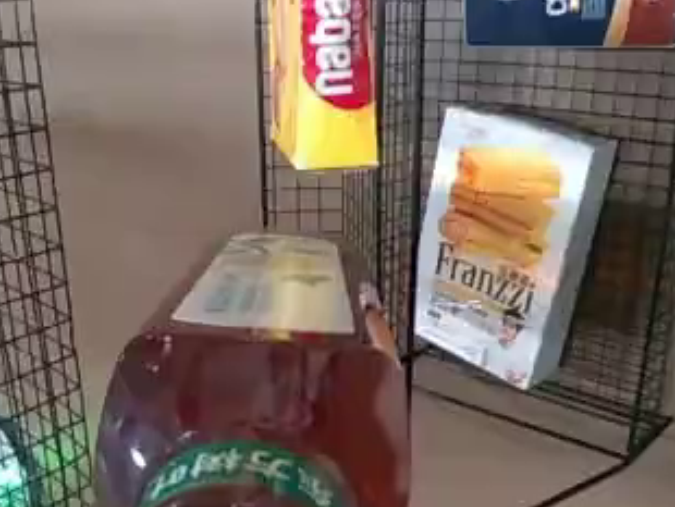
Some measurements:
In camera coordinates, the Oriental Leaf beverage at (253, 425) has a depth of 16.0 centimeters.
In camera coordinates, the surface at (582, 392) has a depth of 55.8 centimeters.
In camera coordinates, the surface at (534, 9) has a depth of 46.0 centimeters.
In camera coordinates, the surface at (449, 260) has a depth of 54.2 centimeters.
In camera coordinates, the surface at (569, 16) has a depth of 44.9 centimeters.
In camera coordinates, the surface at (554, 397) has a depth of 57.1 centimeters.
